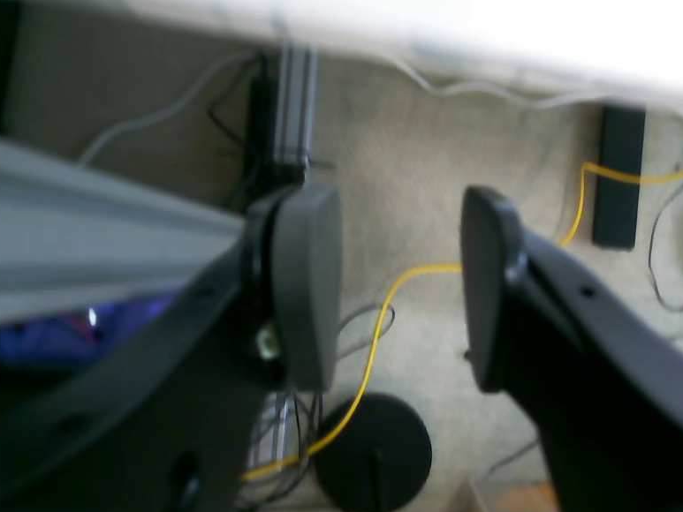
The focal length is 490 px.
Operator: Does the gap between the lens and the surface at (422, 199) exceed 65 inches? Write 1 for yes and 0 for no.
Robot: 0
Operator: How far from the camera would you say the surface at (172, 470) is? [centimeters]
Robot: 7.0 centimeters
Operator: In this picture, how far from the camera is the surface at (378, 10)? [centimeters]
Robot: 15.2 centimeters
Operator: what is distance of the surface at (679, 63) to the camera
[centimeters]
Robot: 14.8 centimeters
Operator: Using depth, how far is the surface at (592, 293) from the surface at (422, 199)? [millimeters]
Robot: 865 millimeters
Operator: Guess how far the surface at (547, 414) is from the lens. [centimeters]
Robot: 7.9 centimeters
